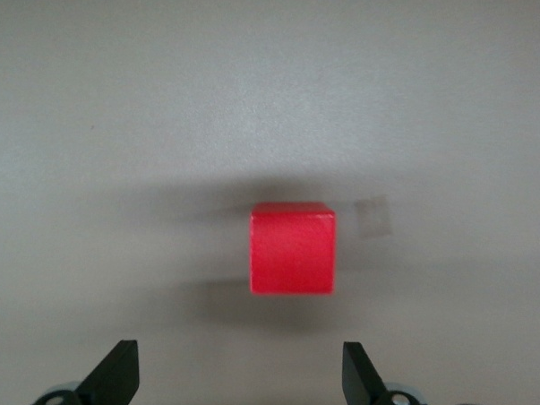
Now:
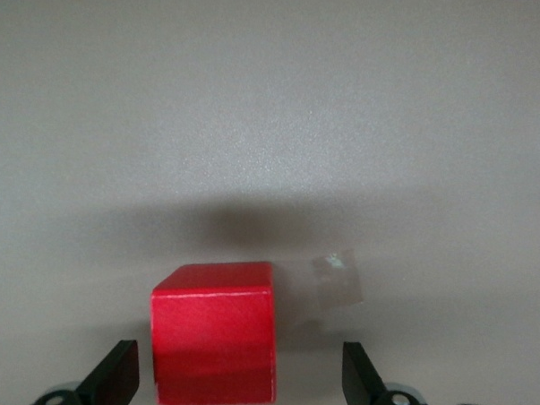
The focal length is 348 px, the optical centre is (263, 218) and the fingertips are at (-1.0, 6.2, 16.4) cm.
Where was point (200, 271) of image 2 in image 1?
[277, 204]
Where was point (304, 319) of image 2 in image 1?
[348, 245]
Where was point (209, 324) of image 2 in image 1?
[291, 236]
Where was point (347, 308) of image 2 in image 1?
[379, 239]
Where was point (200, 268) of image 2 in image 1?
[276, 203]
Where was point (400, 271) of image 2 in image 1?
[421, 213]
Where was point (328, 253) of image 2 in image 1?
[366, 197]
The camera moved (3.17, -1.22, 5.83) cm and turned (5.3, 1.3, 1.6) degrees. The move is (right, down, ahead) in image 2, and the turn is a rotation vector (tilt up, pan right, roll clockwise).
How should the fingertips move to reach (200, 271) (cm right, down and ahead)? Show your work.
Match in image 1: (277, 204)
Lens distortion: small
Without the rotation = (277, 204) rotated by (-5.3, -1.3, -1.6) degrees = (269, 236)
Disparity in x = 269 - 200 = 69 px
Pixels from centre = 269 - 263 = 6 px
Depth = (focal length · move right - pixels from centre · move ahead) / disparity = (348 · 3.17 - 6 · 5.83) / 69 = (1103.16 - 34.98) / 69 = 1068.18 / 69 = 15.5 cm
Right of the camera = (x - centre x) · depth / focal length = (200 - 263) · 15.5 / 348 = -2.8 cm
Down from the camera = (y - centre y) · depth / focal length = (271 - 218) · 15.5 / 348 = 2.4 cm
Offset = (right, down, depth) - fingertips = (-2.8, 2.4, 15.5) - (-1.0, 6.2, 16.4) = (-1.8, -3.8, -0.9) cm
Would closing now pinch that exact spot? no
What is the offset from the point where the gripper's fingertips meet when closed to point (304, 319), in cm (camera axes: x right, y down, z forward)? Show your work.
Match in image 1: (348, 245)
Lens distortion: small
Without the rotation = (348, 245) rotated by (-5.3, -1.3, -1.6) degrees = (342, 275)
Disparity in y = 275 - 319 = -44 px
Pixels from centre = 275 - 218 = 57 px
Depth = (focal length · move down - pixels from centre · move ahead) / disparity = (348 · (-1.22) - 57 · 5.83) / (-44) = (-424.56 - 332.31) / (-44) = -756.87 / (-44) = 17.2 cm
Right of the camera = (x - centre x) · depth / focal length = (304 - 263) · 17.2 / 348 = 2.0 cm
Down from the camera = (y - centre y) · depth / focal length = (319 - 218) · 17.2 / 348 = 5.0 cm
Offset = (right, down, depth) - fingertips = (2.0, 5.0, 17.2) - (-1.0, 6.2, 16.4) = (3.0, -1.2, 0.8) cm
Would closing now pinch that exact spot? maybe
